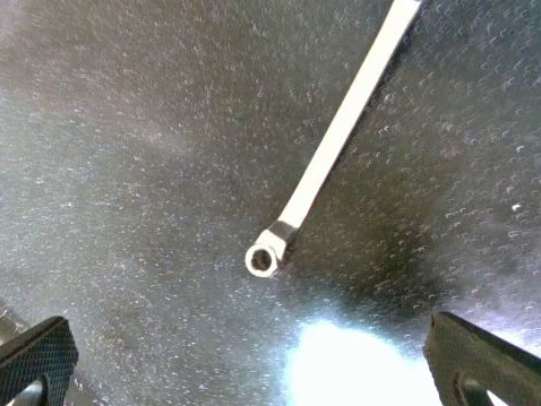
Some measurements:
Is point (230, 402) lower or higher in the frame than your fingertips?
lower
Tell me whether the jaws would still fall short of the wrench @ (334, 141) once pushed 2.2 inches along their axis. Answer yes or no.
yes
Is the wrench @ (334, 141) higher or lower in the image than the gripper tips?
higher
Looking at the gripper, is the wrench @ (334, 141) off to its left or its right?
right
